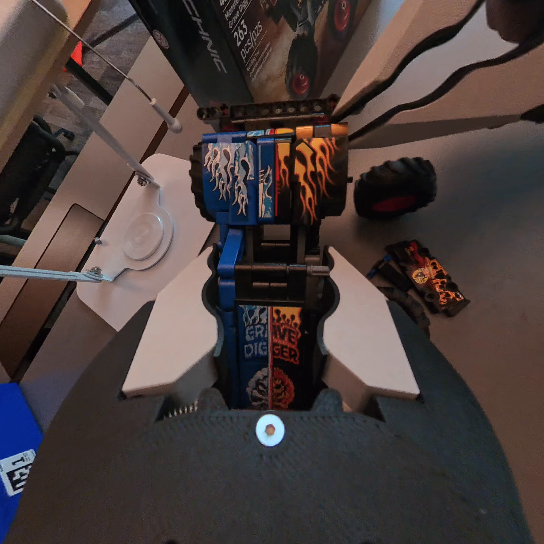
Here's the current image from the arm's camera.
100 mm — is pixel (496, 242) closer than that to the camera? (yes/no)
no
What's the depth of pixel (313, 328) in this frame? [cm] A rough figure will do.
11
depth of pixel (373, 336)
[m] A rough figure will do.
0.08
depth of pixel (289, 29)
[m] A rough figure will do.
0.18
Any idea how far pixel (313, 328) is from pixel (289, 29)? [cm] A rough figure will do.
23
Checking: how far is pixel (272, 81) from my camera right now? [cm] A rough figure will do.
19
